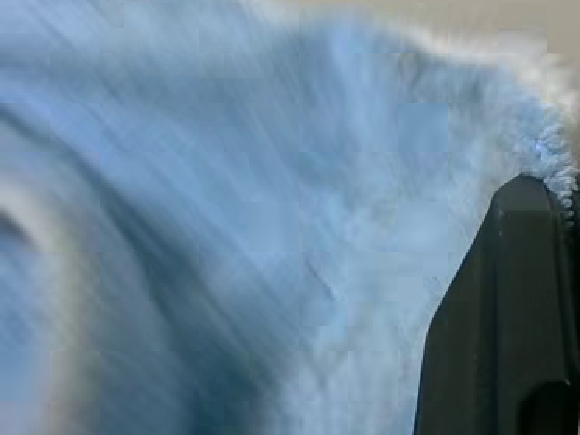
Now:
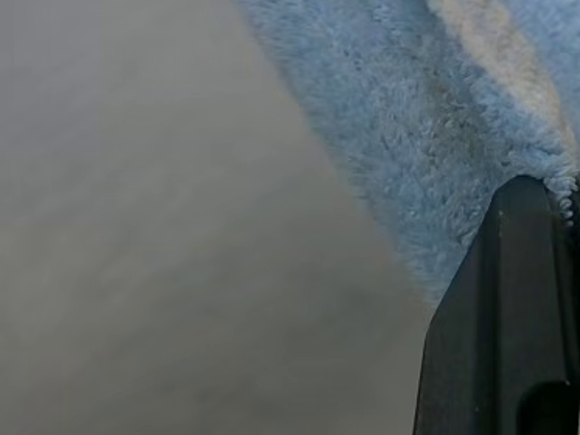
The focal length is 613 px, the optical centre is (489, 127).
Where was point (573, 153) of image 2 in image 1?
moved
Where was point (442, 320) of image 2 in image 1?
on the gripper
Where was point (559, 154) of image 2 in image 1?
moved
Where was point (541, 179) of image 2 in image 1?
moved
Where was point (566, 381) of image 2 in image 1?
on the gripper
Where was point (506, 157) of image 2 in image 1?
moved
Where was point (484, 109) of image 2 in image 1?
moved
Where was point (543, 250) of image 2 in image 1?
on the gripper
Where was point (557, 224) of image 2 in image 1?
on the gripper
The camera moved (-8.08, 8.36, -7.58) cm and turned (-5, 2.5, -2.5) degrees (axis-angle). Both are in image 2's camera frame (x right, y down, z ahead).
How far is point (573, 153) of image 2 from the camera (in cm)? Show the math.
In image 1: it moved, so can't triangulate
Depth by eye ~ 9.1 cm
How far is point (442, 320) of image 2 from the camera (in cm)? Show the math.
In image 1: it moves with the camera, so can't triangulate
Depth by eye ~ 6.9 cm
